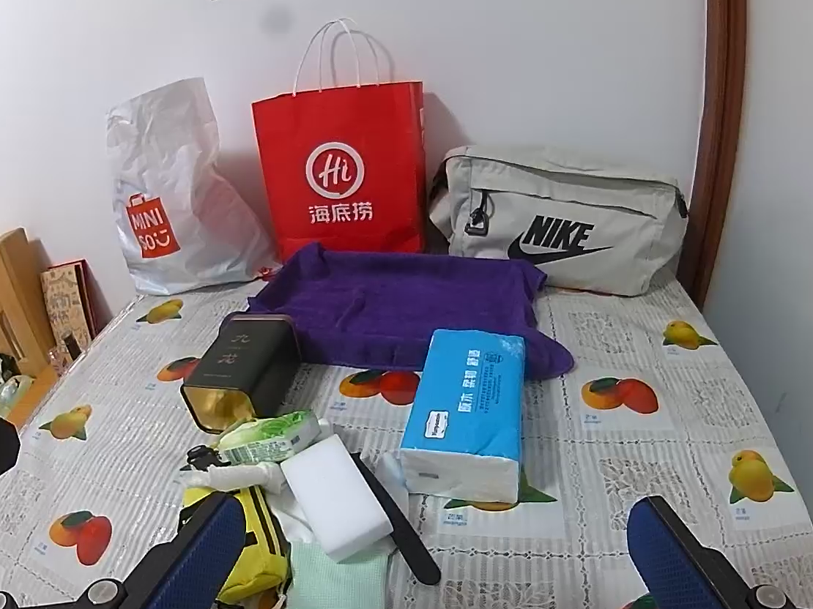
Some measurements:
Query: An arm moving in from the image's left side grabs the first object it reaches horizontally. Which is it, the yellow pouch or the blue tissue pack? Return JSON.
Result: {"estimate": "the yellow pouch"}
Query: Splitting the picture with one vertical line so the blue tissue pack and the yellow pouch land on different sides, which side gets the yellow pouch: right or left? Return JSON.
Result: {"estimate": "left"}
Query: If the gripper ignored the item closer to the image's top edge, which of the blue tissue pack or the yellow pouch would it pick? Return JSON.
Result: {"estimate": "the yellow pouch"}
